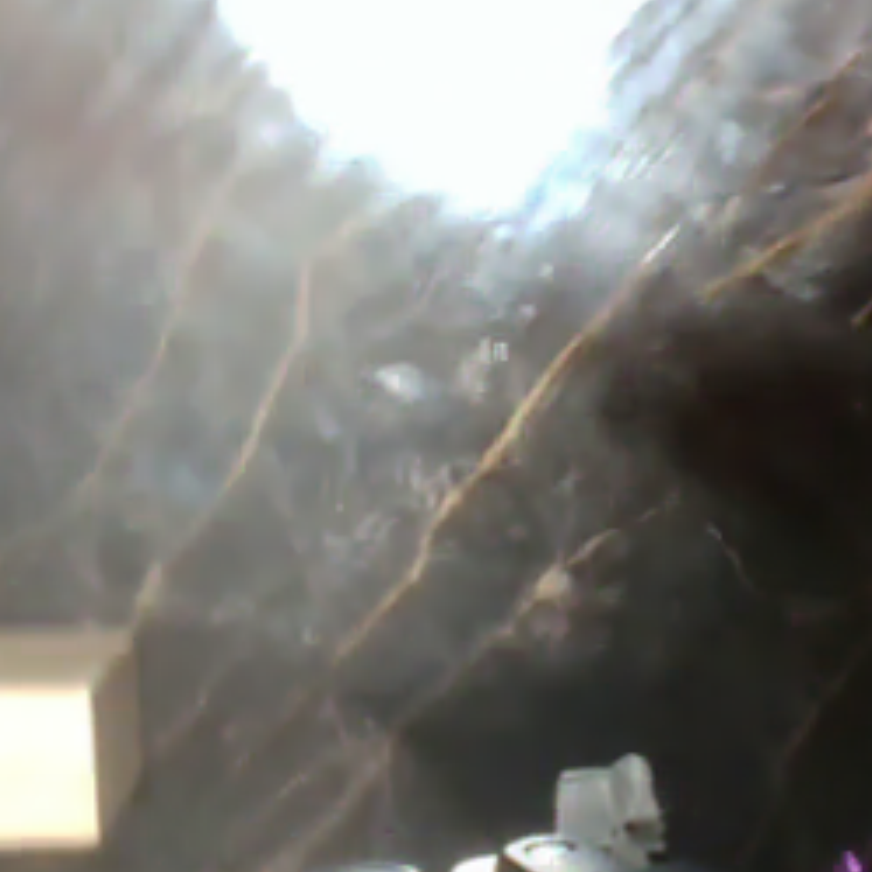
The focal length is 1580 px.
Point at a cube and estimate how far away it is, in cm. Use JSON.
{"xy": [29, 758], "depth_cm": 27.2}
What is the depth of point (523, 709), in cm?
30.3
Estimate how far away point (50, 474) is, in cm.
29.4
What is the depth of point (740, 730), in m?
0.304
